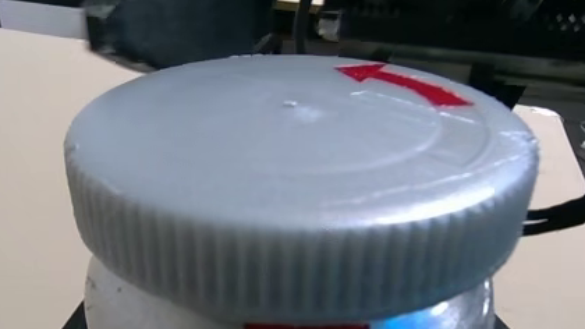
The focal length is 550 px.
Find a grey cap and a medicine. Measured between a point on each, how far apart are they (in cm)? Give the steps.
Grey cap: at (277, 190), depth: about 5.9 cm
Medicine: at (300, 222), depth: about 5.5 cm
Offset across the image: about 0.4 cm
Depth offset = 5.9 - 5.5 = 0.4 cm
Straight-line distance = sqrt(offset across the image^2 + depth offset^2) = sqrt(0.4^2 + 0.4^2) = 0.6 cm
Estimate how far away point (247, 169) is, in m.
0.063
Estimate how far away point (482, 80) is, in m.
0.145
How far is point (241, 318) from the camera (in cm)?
6.0
